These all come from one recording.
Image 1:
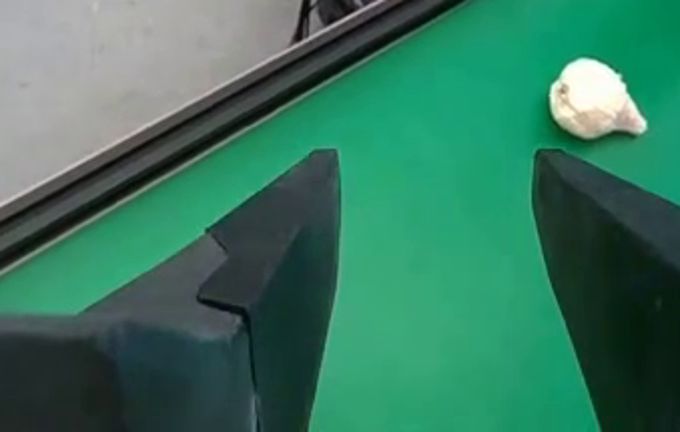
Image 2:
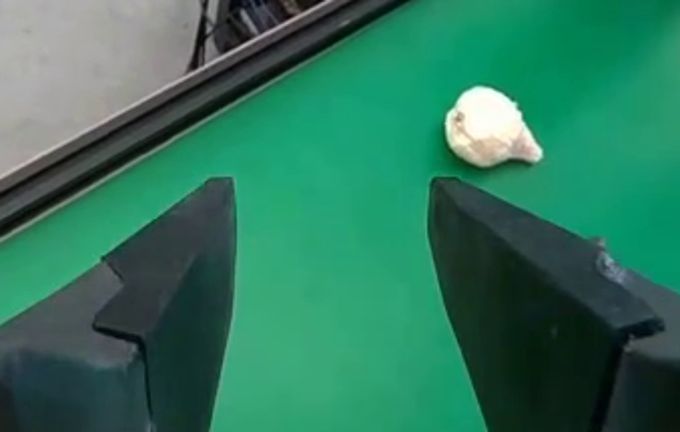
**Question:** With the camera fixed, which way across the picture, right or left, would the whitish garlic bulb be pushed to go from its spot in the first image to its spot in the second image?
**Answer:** left

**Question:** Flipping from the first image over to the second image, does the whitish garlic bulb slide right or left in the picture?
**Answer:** left

